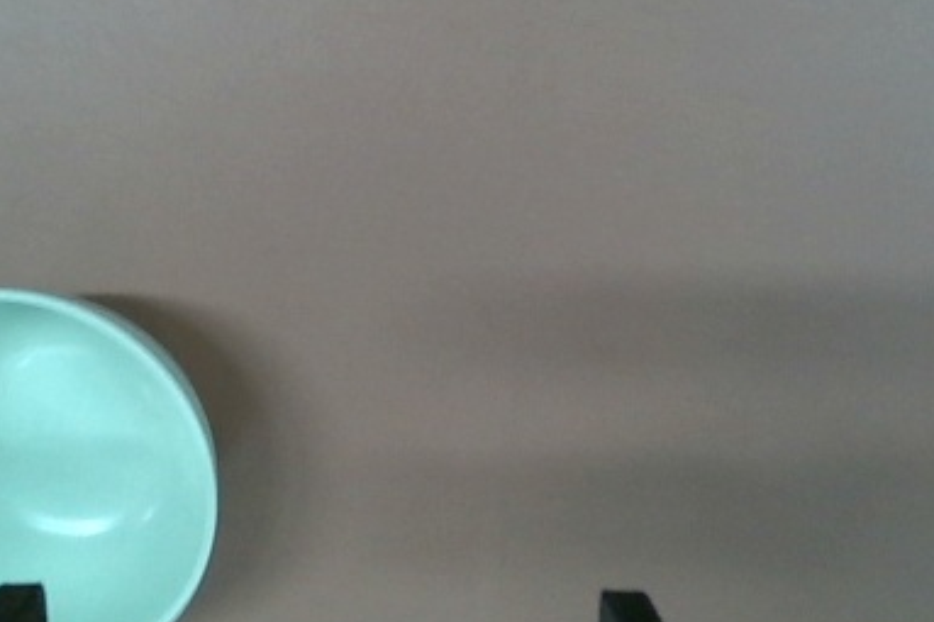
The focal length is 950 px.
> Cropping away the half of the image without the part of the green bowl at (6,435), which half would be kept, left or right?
left
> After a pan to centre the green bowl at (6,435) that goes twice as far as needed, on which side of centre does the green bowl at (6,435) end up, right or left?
right
